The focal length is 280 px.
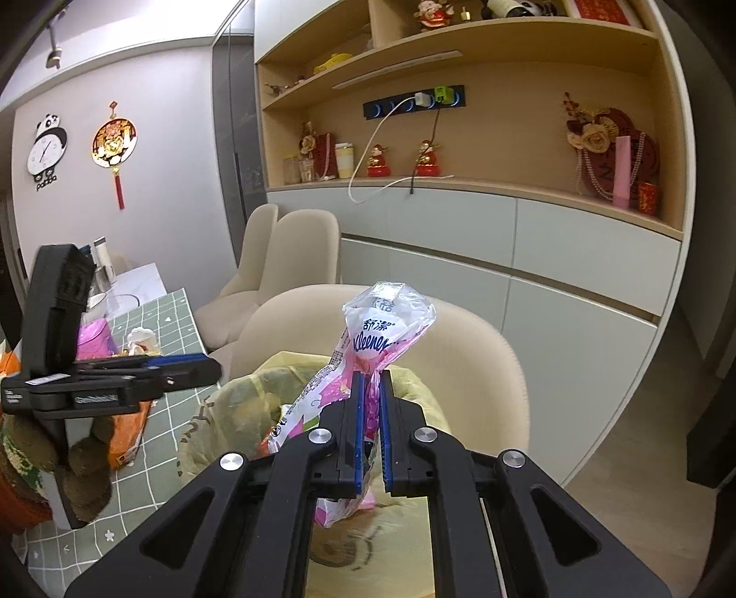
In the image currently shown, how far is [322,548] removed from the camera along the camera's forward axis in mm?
121

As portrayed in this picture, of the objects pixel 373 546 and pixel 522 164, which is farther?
pixel 522 164

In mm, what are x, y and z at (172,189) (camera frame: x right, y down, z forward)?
(-1446, -887, 1592)

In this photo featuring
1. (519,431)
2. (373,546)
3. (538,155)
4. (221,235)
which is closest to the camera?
(373,546)

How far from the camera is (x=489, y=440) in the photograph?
9.16 inches

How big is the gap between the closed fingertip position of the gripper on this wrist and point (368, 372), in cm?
1.6

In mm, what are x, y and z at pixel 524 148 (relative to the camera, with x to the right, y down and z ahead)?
(493, -510, 694)

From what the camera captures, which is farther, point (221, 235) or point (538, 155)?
point (221, 235)

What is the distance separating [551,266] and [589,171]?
0.367 m

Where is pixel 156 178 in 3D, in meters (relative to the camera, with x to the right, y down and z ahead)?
(-1.540, -0.951, 1.465)

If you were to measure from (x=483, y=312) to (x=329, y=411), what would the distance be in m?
0.722

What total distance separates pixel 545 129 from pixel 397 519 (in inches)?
38.53

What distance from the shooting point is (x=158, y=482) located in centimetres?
19.9

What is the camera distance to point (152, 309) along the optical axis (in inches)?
22.81

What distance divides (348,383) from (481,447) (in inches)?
7.25

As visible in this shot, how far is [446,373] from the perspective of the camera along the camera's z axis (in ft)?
0.857

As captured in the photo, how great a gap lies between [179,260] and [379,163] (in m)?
1.708

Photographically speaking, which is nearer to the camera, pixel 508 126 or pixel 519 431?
pixel 519 431

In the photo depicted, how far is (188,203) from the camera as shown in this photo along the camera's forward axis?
5.664ft

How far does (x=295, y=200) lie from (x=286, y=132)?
1.586 ft

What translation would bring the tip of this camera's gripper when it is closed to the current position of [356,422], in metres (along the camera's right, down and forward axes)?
(-0.005, 0.000, -0.044)

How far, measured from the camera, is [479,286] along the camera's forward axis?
717 millimetres

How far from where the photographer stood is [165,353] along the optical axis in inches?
16.26

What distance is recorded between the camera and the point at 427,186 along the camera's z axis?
0.711m

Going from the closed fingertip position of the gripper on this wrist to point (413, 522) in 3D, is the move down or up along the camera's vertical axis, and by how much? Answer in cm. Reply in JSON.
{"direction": "down", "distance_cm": 9.4}

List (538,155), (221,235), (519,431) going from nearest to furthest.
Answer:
1. (519,431)
2. (538,155)
3. (221,235)

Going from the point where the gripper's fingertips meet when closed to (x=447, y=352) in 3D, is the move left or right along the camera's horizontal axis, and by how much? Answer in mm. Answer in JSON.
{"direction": "right", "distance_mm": 74}
